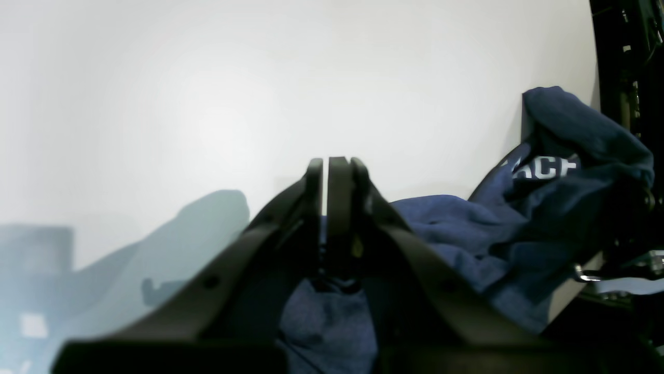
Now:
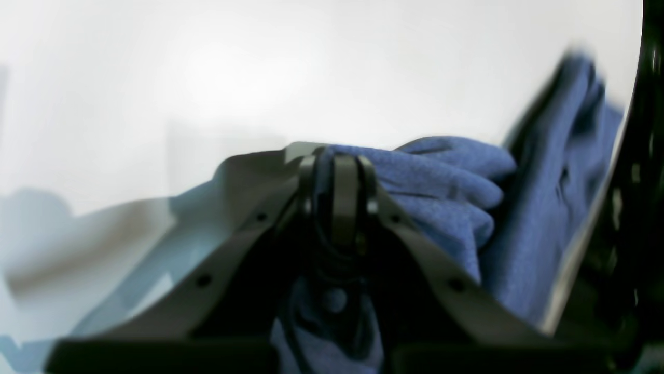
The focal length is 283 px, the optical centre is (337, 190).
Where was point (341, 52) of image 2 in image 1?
[163, 77]
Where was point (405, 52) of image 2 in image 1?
[230, 50]
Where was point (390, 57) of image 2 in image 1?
[216, 61]
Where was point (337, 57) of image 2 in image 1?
[162, 82]
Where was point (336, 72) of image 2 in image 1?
[166, 94]
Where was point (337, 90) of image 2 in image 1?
[174, 106]
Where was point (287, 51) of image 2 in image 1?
[114, 96]
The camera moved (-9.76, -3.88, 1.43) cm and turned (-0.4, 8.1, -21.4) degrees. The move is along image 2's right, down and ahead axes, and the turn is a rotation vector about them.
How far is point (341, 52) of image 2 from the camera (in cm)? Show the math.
In image 1: (163, 77)
Lens distortion: small
With the camera's turn undone = (163, 77) rotated by (0.4, -8.1, 21.4) degrees = (164, -5)
Disparity in x = 164 - 341 = -177 px
Pixels from centre = 164 - 337 = -173 px
Depth = (focal length * move right - pixels from centre * move ahead) / disparity = (283 * (-9.76) - (-173) * 1.43) / (-177) = (-2762.08 - (-247.39)) / (-177) = -2514.69 / (-177) = 14.2 cm
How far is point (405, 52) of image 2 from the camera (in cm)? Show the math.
In image 1: (230, 50)
Lens distortion: small
With the camera's turn undone = (230, 50) rotated by (0.4, -8.1, 21.4) degrees = (246, 2)
Disparity in x = 246 - 405 = -159 px
Pixels from centre = 246 - 337 = -91 px
Depth = (focal length * move right - pixels from centre * move ahead) / disparity = (283 * (-9.76) - (-91) * 1.43) / (-159) = (-2762.08 - (-130.13)) / (-159) = -2631.95 / (-159) = 16.6 cm
